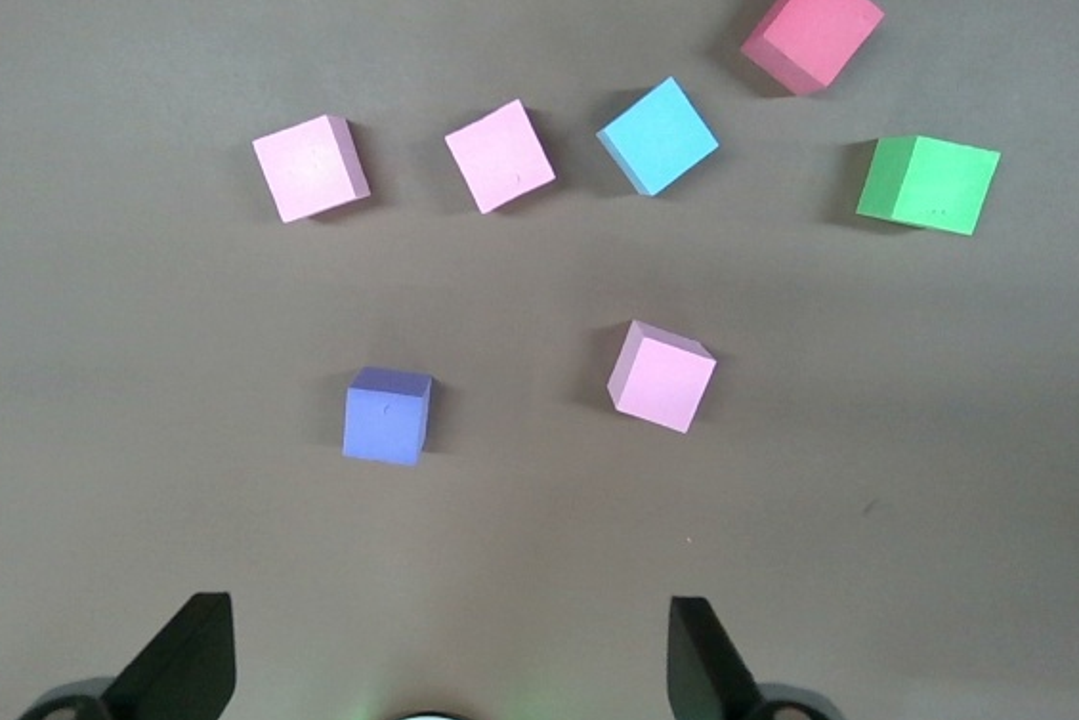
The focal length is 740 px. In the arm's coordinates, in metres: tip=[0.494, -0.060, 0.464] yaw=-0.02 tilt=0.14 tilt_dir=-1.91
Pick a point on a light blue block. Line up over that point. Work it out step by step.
Light blue block: pixel (657, 140)
Going straight down, the gripper lands at: (508, 311)
Gap right in the picture: about 0.110 m
Gap up in the picture: about 0.132 m
Picture right, in the arm's axes = (cos(yaw), sin(yaw)) = (cos(-0.02), sin(-0.02)) = (1.000, -0.020)
Picture up, in the arm's axes = (-sin(yaw), cos(yaw)) = (0.020, 1.000)
Move = gap right * picture right + gap up * picture up = 0.110 * (1.000, -0.020) + 0.132 * (0.020, 1.000) = (0.113, 0.130) m
New position = tip + move = (0.494, -0.060) + (0.113, 0.130) = (0.607, 0.070) m
Length of the move = sqrt(0.113^2 + 0.130^2) = 0.172 m
Lined up already (within 0.02 m)? 0.172 >= 0.02, so no
